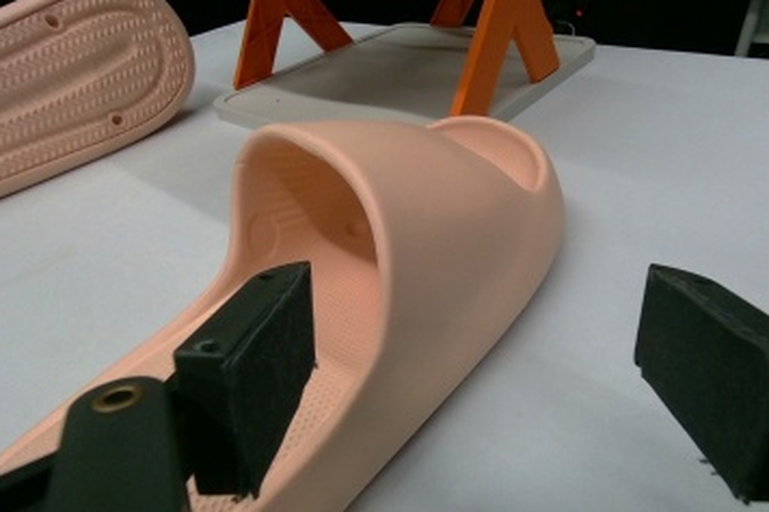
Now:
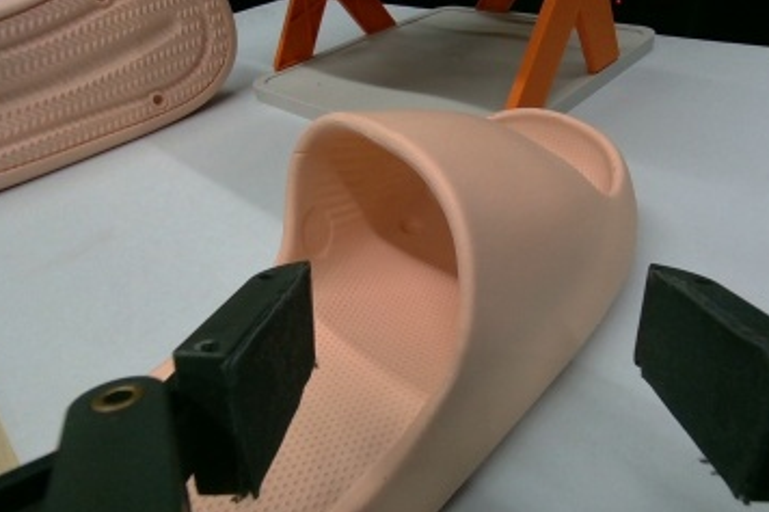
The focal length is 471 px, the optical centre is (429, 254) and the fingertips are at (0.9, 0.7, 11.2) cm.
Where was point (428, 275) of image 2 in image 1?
[372, 273]
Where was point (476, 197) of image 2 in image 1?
[394, 194]
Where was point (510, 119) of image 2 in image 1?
[448, 127]
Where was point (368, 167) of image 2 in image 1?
[312, 174]
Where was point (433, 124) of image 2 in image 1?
[361, 132]
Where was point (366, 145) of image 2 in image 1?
[301, 154]
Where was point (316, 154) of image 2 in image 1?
[257, 164]
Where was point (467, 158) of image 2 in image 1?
[390, 162]
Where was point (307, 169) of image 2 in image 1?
[250, 178]
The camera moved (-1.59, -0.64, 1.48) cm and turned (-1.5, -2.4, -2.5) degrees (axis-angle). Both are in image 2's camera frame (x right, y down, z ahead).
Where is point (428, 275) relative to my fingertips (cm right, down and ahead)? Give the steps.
In image 1: (372, 273)
Lens distortion: small
With the camera's turn undone = (372, 273) rotated by (1.5, 2.4, 2.5) degrees = (391, 259)
Shift in x = 391 − 428 = -37 px
Pixels from centre = 391 − 429 = -38 px
Depth = (focal length × move right − pixels from centre × move ahead) / shift = (471 × (-1.59) − (-38) × 1.48) / (-37) = (-748.89 − (-56.24)) / (-37) = -692.65 / (-37) = 18.7 cm
Right of the camera = (x − centre x) × depth / focal length = (428 − 429) × 18.7 / 471 = 0.0 cm
Down from the camera = (y − centre y) × depth / focal length = (275 − 254) × 18.7 / 471 = 0.8 cm
From the fingertips = (right, down, depth) − fingertips = (0.0, 0.8, 18.7) − (0.9, 0.7, 11.2) = (-0.9, 0.1, 7.5) cm
Would closing now pinch that exact spot? no
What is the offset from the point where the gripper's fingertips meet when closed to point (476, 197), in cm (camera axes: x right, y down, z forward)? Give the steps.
In image 1: (394, 194)
Lens distortion: small
With the camera's turn undone = (394, 194) rotated by (1.5, 2.4, 2.5) degrees = (417, 181)
Shift in x = 417 − 476 = -59 px
Pixels from centre = 417 − 429 = -12 px
Depth = (focal length × move right − pixels from centre × move ahead) / shift = (471 × (-1.59) − (-12) × 1.48) / (-59) = (-748.89 − (-17.76)) / (-59) = -731.13 / (-59) = 12.4 cm
Right of the camera = (x − centre x) × depth / focal length = (476 − 429) × 12.4 / 471 = 1.2 cm
Down from the camera = (y − centre y) × depth / focal length = (197 − 254) × 12.4 / 471 = -1.5 cm
From the fingertips = (right, down, depth) − fingertips = (1.2, -1.5, 12.4) − (0.9, 0.7, 11.2) = (0.3, -2.2, 1.2) cm
Would closing now pinch that exact spot? no
